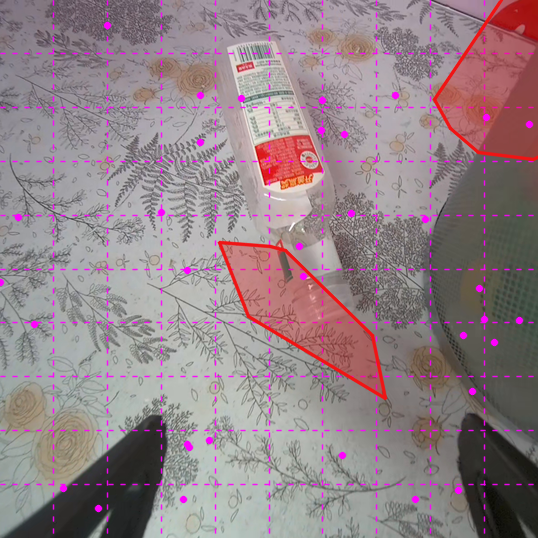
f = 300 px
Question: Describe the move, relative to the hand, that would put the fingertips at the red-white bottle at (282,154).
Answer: 0.7 inches left; 2.3 inches up; 5.8 inches forward

